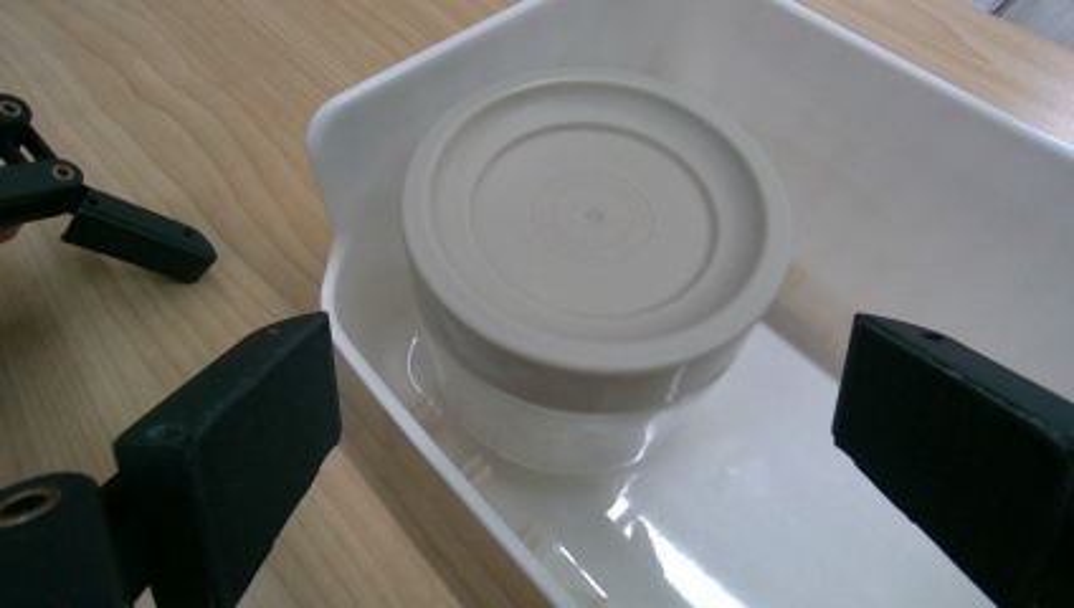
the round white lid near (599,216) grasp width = 7.6 centimetres
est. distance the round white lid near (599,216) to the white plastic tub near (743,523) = 11.0 centimetres
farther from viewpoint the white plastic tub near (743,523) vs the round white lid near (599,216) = The white plastic tub
